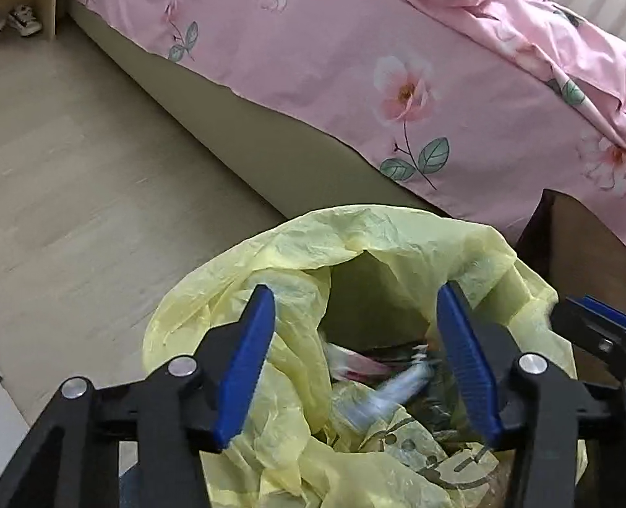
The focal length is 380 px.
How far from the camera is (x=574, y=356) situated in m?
0.222

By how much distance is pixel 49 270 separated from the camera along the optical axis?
63.8cm

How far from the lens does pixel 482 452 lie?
0.168 m

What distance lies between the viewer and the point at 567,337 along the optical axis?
152 mm

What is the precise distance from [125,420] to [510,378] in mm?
87

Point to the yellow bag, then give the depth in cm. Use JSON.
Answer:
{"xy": [357, 474], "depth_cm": 14.6}

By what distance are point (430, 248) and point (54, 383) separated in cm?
66.0

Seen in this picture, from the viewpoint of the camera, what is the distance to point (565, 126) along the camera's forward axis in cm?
39.5

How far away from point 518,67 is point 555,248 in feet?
0.836

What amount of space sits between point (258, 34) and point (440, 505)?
2.318 feet

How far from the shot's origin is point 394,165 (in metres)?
0.579

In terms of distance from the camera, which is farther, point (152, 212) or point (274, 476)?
point (152, 212)

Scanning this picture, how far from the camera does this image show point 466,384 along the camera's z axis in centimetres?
8.8

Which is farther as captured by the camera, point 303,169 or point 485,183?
point 303,169

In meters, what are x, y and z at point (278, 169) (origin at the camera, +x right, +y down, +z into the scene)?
(-0.073, -0.171, 0.761)

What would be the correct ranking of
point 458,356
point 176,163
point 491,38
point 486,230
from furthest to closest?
point 176,163 > point 491,38 > point 486,230 > point 458,356

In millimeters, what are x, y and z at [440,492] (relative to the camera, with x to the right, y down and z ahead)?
(54, 113, 143)

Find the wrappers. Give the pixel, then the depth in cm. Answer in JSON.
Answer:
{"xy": [391, 387], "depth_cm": 23.5}

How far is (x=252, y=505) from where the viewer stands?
0.423ft
